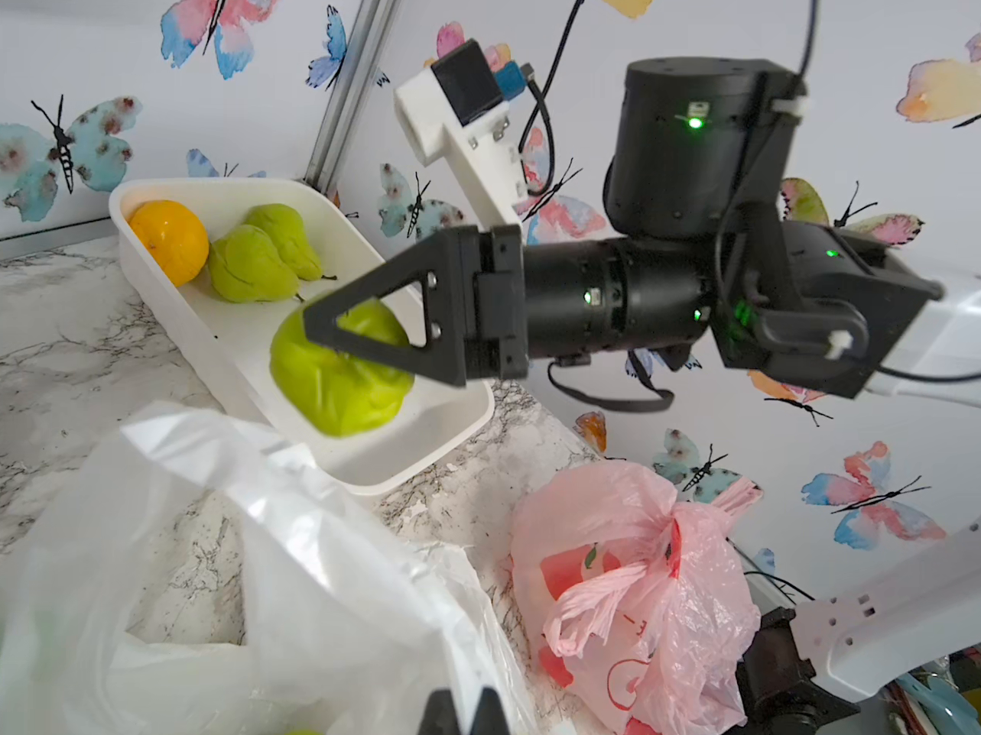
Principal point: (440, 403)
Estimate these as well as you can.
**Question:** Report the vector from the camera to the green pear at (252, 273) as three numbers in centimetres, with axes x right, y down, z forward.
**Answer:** [-19.4, -13.3, 50.6]

